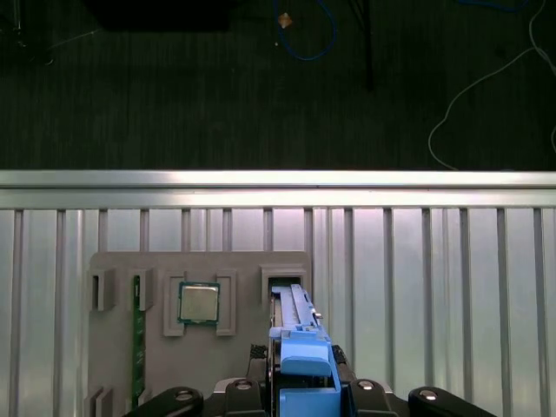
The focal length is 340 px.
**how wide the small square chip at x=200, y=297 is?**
Something like 1.4 in.

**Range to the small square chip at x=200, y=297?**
Approximately 12.2 in.

